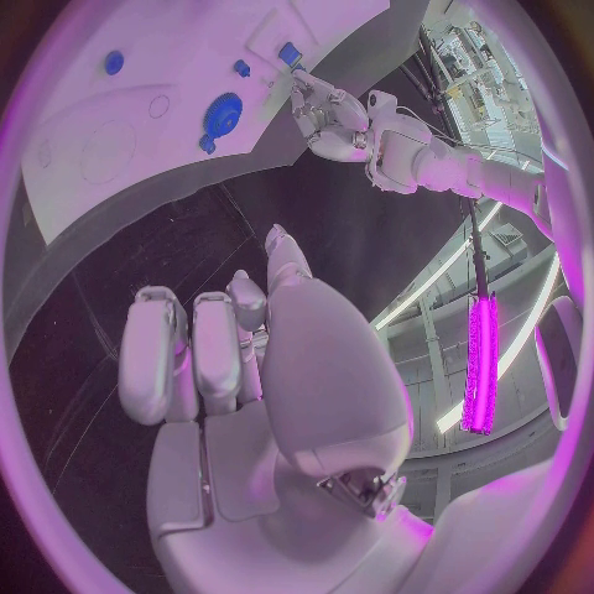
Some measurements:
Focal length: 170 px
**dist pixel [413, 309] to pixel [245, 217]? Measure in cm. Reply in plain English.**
approx 309.6 centimetres

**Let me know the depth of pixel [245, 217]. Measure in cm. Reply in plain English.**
Estimated at 81.3 centimetres.

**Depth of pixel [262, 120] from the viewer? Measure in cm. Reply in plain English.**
26.3 centimetres.

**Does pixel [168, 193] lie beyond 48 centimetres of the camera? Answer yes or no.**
No

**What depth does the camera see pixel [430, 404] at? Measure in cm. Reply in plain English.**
I'd say 193.7 centimetres.

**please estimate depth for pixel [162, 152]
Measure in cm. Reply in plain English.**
The depth is 14.7 centimetres.

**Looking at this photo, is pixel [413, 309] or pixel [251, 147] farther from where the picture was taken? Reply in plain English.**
It would be pixel [413, 309].

